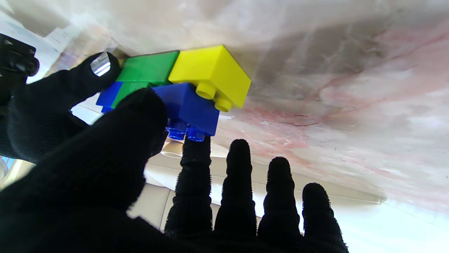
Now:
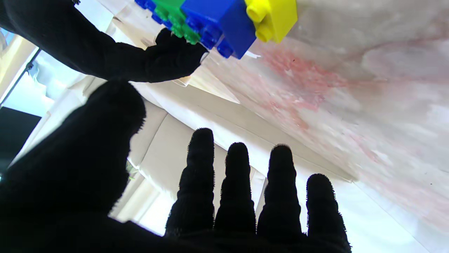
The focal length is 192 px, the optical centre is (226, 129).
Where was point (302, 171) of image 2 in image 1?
hidden
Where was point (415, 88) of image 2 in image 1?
[383, 108]
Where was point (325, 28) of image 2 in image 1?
[275, 83]
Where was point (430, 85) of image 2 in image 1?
[395, 102]
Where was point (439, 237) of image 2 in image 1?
out of view
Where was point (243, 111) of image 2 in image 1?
hidden
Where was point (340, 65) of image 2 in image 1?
[305, 107]
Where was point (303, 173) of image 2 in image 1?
hidden
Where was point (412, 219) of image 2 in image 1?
out of view
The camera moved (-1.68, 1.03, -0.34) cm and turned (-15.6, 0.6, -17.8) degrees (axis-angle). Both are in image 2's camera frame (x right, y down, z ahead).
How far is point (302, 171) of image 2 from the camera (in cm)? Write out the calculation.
Same point in image 1: hidden, so can't triangulate
Estimated depth ≈ 46.9 cm
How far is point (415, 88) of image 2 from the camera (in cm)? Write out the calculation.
Same point in image 1: (383, 108)
Lens distortion: small
Corrected for the turn = (383, 108) rotated by (15.6, -0.6, 17.8) degrees = (392, 105)
Disparity in x = 392 − 415 = -23 px
Pixels from centre = 392 − 226 = 166 px
Depth = (focal length × move right − pixels from centre × move ahead) / disparity = (192 × (-1.68) − 166 × (-0.34)) / (-23) = (-322.56 − (-56.44)) / (-23) = -266.12 / (-23) = 11.6 cm
